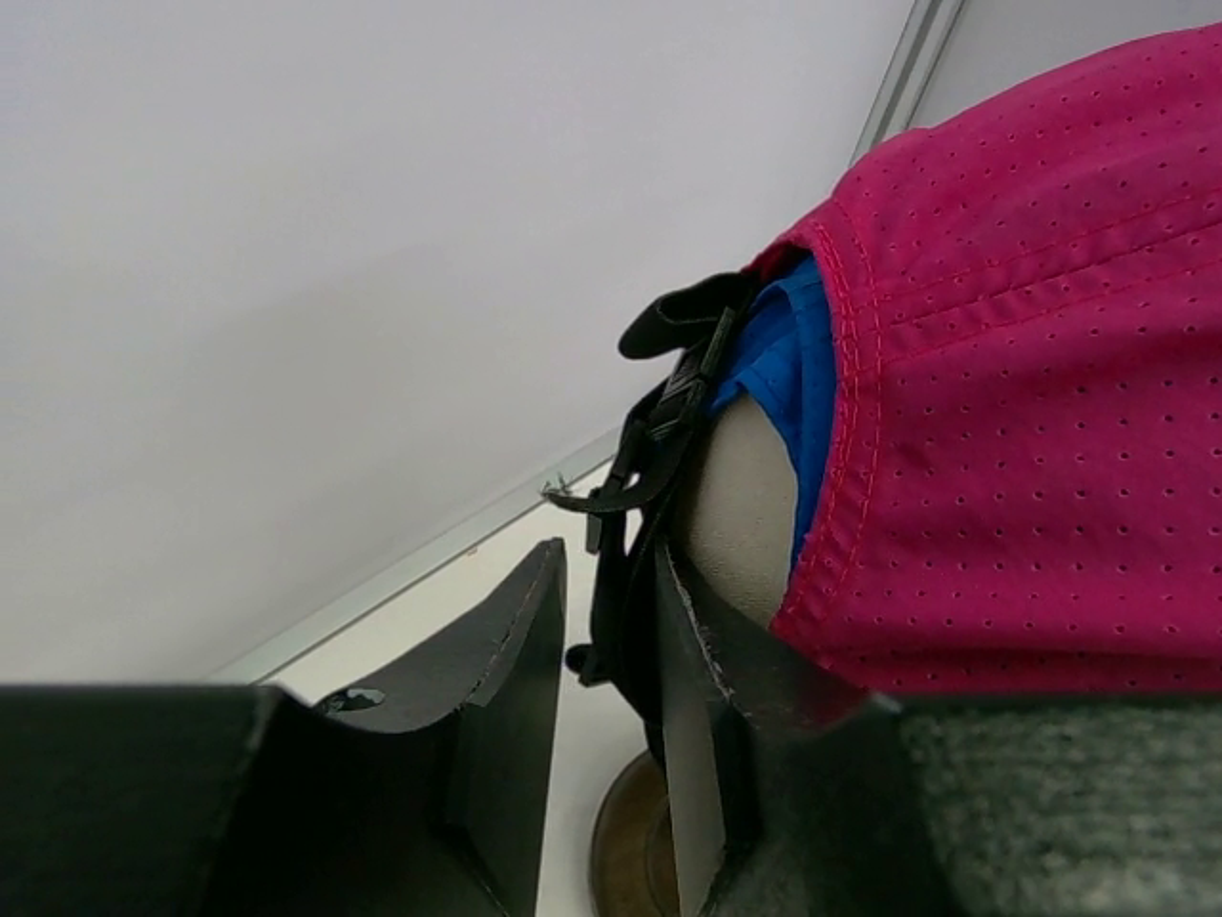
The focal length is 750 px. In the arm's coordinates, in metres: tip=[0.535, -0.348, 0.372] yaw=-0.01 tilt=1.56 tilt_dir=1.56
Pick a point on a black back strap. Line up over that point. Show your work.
Black back strap: at (640, 478)
Where the gripper would land: (606, 556)
Error right in the picture ≈ 0.004 m
Error up in the picture ≈ 0.003 m
Picture right, in the arm's axes = (cos(yaw), sin(yaw)) = (cos(-0.01), sin(-0.01)) = (1.000, -0.010)
Picture up, in the arm's axes = (-sin(yaw), cos(yaw)) = (0.010, 1.000)
Move = error right × picture right + error up × picture up = 0.004 × (1.000, -0.010) + 0.003 × (0.010, 1.000) = (0.004, 0.003) m
Target = tip + move = (0.535, -0.348) + (0.004, 0.003) = (0.539, -0.345) m
Distance to move = √(0.004² + 0.003²) = 0.005 m
Lined up before moving (within 0.02 m)? 0.005 < 0.02, so yes
